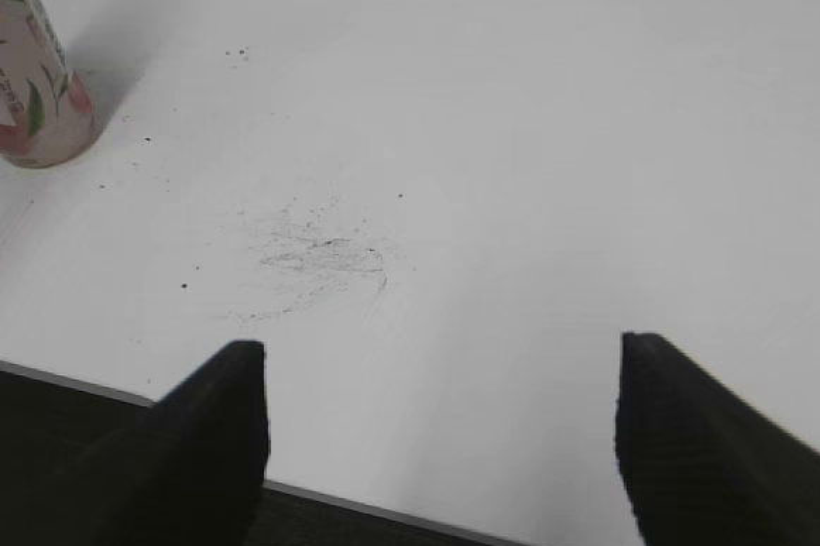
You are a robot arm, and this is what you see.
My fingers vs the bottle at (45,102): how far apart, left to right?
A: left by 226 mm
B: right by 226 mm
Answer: A
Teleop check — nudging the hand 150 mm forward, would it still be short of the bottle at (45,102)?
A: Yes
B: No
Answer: A
